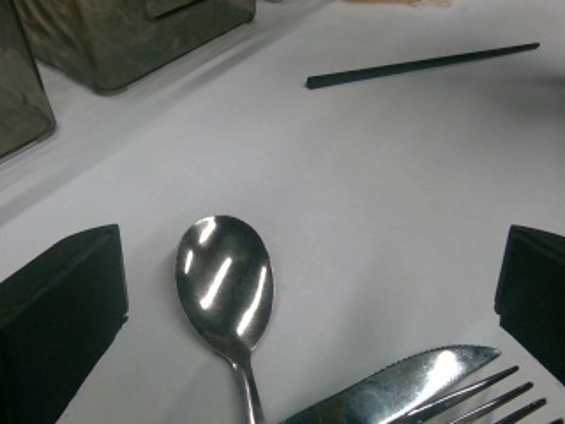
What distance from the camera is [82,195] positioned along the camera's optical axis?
16.5cm

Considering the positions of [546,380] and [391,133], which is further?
[391,133]

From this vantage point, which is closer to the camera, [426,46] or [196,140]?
[196,140]

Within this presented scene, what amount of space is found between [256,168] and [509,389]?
0.449 ft

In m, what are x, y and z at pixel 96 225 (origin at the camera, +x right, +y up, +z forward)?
(-0.077, -0.005, 0.156)

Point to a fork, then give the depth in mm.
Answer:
(502,396), 133 mm

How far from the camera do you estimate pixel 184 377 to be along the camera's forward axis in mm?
122

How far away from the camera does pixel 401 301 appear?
0.502 feet

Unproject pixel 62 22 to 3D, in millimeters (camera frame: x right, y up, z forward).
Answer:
(-111, 95, 189)

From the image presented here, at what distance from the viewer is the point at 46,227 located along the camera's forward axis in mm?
152

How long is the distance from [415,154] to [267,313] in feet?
0.436

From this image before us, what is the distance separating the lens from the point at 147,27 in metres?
0.207

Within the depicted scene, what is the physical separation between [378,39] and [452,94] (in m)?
0.081

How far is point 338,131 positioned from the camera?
0.221 metres

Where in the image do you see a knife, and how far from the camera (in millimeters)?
[394, 386], 127 millimeters

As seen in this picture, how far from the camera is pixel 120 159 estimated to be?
18.2 centimetres

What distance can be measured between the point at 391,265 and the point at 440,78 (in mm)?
181

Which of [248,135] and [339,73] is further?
[339,73]

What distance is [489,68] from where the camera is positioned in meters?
0.302
